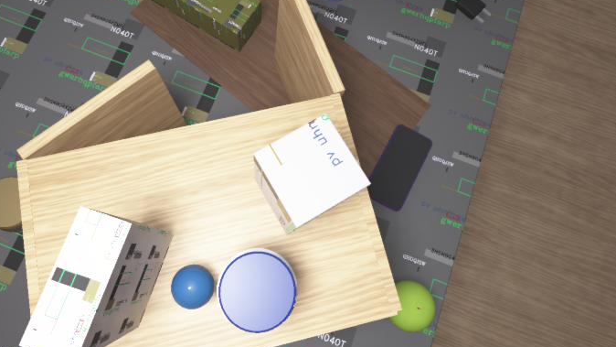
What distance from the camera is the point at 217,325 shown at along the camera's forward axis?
0.431m

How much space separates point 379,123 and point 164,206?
0.451 meters

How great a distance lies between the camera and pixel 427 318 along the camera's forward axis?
0.653 metres

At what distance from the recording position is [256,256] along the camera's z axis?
0.356m

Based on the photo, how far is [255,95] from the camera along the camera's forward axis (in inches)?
29.75

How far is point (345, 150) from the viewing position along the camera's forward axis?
0.351 m

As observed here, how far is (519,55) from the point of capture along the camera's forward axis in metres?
1.625

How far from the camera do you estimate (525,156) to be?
1.548 meters

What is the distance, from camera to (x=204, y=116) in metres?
0.738

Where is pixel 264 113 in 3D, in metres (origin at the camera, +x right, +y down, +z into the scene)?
(-0.051, -0.069, 0.479)

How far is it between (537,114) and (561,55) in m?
0.268

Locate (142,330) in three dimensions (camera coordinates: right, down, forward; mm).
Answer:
(-169, 158, 421)

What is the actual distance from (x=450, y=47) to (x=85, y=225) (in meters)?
0.737

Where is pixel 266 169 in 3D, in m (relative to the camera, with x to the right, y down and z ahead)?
(-0.034, -0.003, 0.340)

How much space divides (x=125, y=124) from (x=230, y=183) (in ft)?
0.631

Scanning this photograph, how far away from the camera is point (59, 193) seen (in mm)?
436
